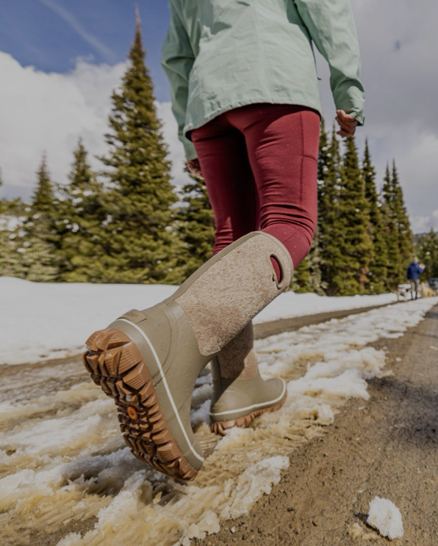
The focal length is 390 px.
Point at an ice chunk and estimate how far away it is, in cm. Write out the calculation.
Location: (385, 518)
Edges: (372, 499), (398, 538)
Size in pixels = √((398 - 372)² + (538 - 499)²) = 47 px
Actual size ≈ 7.8 cm
Distance = focal length × actual size / size in pixels = 390 × 7.8 / 47 = 64.7 cm
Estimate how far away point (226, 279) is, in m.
0.797
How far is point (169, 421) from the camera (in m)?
0.740
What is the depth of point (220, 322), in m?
0.780
